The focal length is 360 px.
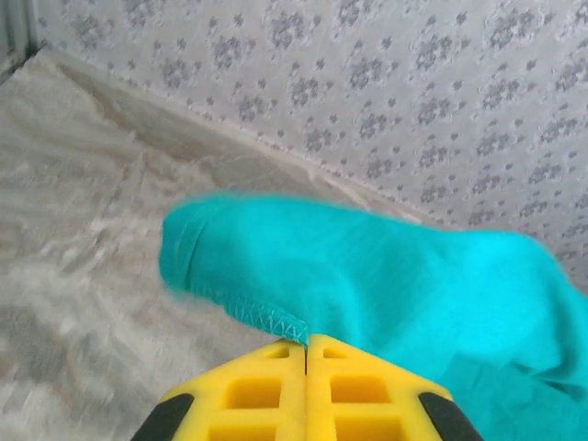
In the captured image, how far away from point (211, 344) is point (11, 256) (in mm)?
198

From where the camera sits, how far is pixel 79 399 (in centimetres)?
28.8

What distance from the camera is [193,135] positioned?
19.54 inches

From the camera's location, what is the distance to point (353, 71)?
0.476m

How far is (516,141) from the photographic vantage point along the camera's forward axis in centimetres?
53.4

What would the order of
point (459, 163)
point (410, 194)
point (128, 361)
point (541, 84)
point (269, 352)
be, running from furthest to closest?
1. point (410, 194)
2. point (459, 163)
3. point (541, 84)
4. point (128, 361)
5. point (269, 352)

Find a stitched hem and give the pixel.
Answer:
[266,317]

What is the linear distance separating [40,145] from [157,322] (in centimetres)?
23.5

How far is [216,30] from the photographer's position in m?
0.453

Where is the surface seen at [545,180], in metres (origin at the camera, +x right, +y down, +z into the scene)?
(0.405, -0.066, 0.585)

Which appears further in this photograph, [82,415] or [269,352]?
[82,415]

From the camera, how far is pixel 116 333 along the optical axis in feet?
1.065

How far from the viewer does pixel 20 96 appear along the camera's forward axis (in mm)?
410

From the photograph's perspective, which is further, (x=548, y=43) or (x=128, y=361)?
(x=548, y=43)

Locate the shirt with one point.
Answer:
(367, 276)

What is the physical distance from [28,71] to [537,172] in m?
0.735

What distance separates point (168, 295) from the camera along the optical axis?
364 mm

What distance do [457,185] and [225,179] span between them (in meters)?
0.391

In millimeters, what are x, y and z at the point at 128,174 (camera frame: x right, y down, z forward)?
(-199, -55, 418)
